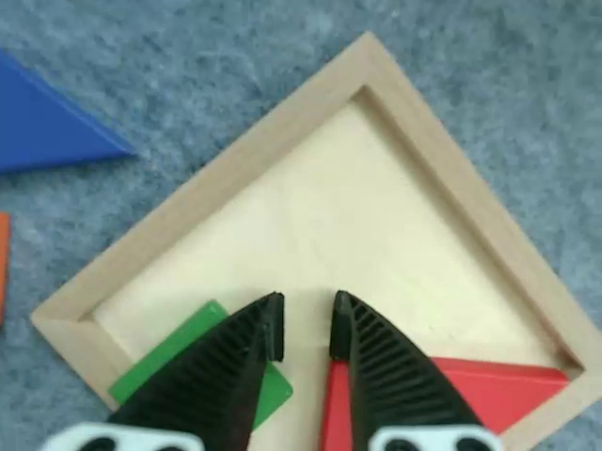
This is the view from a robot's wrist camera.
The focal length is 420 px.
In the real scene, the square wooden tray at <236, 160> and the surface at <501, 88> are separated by eight centimetres, point to point.
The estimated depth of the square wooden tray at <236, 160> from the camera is eleven centimetres.
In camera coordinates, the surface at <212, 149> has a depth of twelve centimetres.
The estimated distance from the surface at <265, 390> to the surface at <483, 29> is twelve centimetres.
